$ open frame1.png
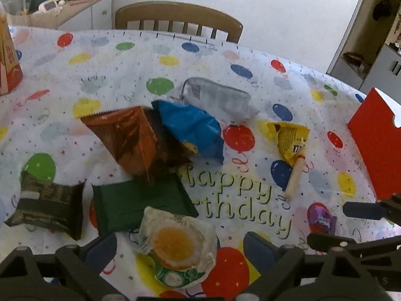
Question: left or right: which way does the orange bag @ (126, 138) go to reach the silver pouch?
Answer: right

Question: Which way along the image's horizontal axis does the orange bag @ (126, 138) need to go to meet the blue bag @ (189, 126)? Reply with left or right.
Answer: right

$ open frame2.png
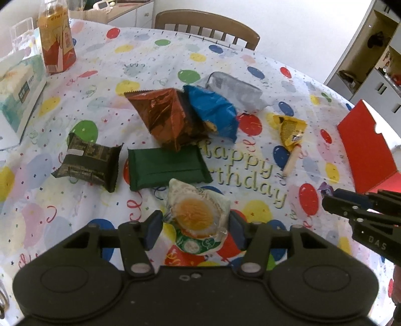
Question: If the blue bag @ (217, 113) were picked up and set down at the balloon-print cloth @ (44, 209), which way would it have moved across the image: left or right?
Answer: left

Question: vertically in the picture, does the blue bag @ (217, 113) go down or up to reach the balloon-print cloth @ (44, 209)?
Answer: down

